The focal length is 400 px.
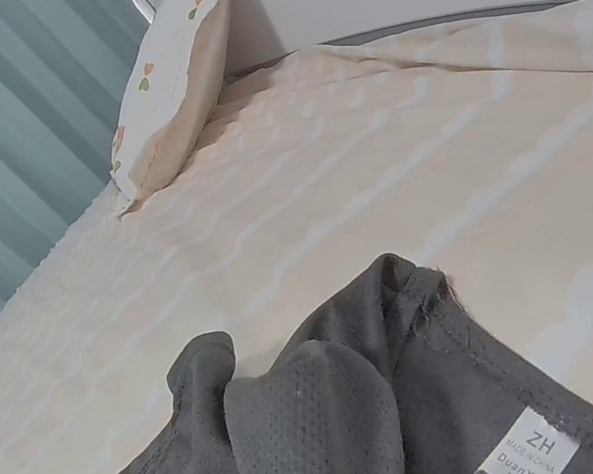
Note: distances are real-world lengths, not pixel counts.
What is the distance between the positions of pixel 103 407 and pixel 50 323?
0.323 metres

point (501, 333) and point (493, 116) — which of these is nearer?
point (501, 333)

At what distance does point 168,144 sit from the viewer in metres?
0.591

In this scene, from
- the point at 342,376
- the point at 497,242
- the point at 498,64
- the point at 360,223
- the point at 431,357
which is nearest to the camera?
the point at 342,376

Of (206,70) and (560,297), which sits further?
(206,70)

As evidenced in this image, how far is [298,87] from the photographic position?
536 mm

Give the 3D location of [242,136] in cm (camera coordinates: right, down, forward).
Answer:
(-7.0, -13.3, 53.3)

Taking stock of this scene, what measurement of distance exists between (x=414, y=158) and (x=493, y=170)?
0.061 m

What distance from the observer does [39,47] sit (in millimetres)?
1279

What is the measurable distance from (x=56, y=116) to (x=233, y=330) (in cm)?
151.7

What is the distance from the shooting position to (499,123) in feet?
0.752

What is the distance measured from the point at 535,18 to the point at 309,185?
20.1cm

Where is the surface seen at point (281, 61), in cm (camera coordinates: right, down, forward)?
(-2.6, -29.4, 66.8)

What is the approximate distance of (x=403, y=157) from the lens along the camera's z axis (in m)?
0.259

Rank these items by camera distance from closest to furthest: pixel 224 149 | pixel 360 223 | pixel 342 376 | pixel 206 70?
pixel 342 376 < pixel 360 223 < pixel 224 149 < pixel 206 70

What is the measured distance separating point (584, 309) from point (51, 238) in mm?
1699

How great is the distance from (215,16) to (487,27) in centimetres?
41.8

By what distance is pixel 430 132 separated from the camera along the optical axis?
10.43 inches

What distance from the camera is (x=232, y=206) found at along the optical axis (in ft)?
1.197

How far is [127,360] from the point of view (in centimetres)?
26.6

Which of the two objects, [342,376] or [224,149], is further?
[224,149]

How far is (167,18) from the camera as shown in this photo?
595 millimetres

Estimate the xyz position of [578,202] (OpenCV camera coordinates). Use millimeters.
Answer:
(115, -20, 145)
